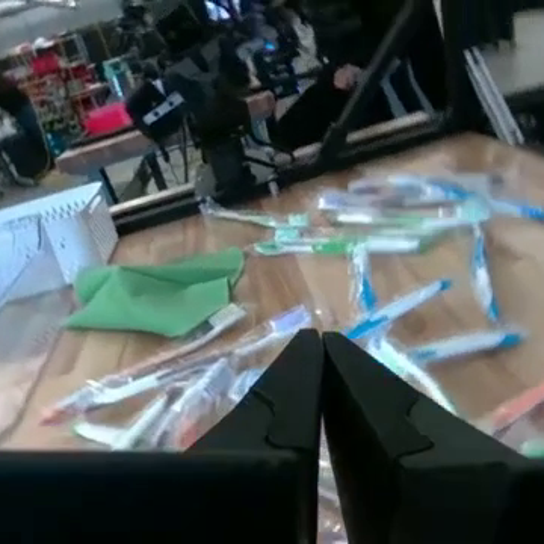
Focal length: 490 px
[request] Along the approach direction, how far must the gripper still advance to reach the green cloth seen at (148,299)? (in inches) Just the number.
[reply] 13.2
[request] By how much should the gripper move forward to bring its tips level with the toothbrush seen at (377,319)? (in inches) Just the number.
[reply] 9.6
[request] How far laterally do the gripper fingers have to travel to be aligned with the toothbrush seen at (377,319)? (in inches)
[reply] right by 2.5
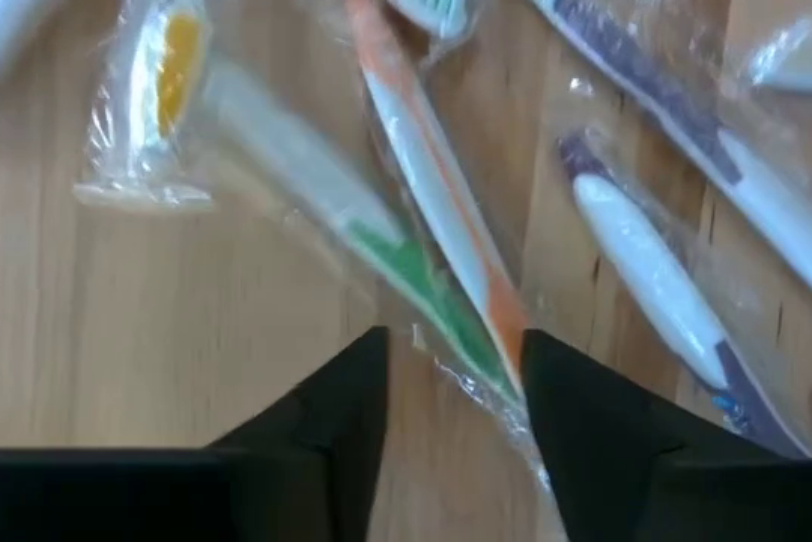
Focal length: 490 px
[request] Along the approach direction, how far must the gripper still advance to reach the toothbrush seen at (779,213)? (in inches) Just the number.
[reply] 0.8
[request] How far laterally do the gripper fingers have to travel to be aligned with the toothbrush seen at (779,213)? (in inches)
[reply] right by 3.2
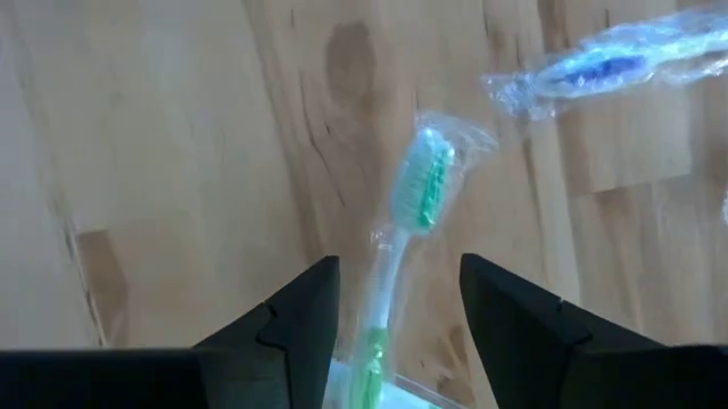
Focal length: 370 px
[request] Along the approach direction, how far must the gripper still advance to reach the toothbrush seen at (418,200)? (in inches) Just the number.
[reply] 0.7
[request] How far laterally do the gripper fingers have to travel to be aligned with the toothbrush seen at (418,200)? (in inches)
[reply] right by 0.2
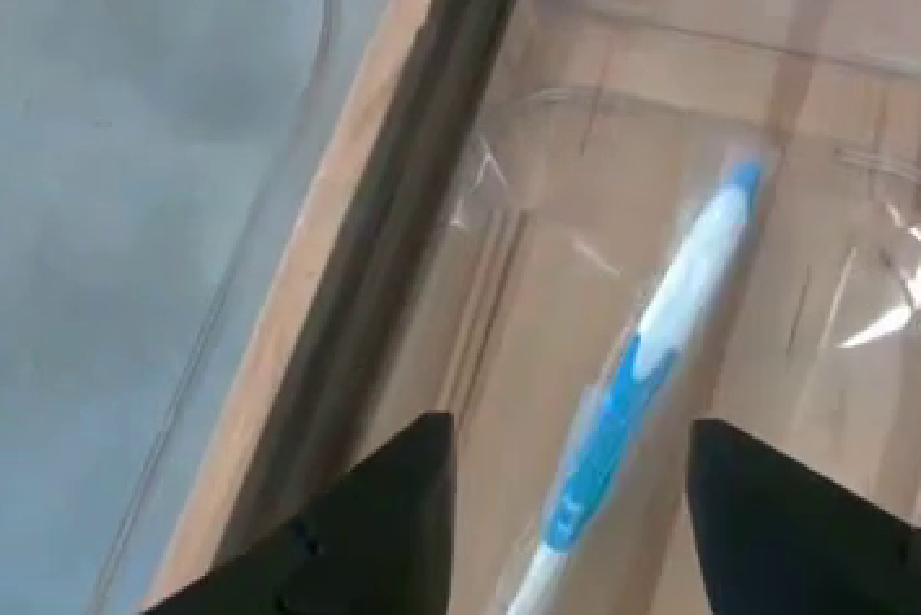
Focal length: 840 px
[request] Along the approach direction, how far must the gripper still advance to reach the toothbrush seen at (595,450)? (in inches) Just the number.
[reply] 4.6
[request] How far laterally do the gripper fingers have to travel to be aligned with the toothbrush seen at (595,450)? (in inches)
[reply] right by 0.6
